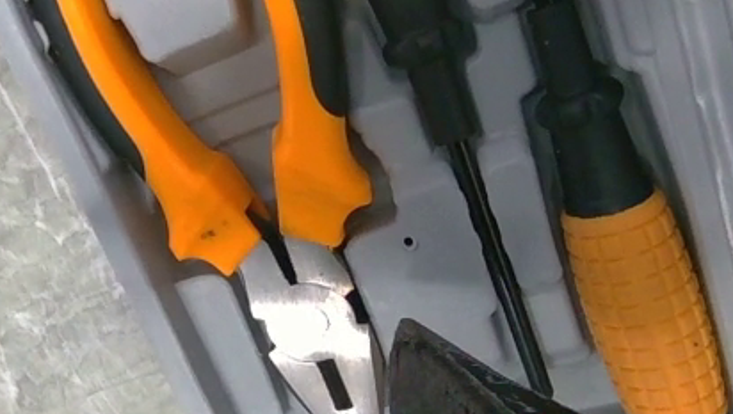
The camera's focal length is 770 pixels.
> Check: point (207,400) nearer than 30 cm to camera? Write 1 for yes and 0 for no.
1
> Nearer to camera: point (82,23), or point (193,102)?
Point (82,23).
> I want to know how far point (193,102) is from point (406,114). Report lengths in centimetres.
Roughly 4.8 cm.
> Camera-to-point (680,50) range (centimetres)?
Roughly 14.8 cm.
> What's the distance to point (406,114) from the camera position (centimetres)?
Roughly 16.5 cm.
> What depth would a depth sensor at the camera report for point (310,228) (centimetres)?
Roughly 16.3 cm.
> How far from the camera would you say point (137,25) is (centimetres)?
Roughly 15.4 cm.
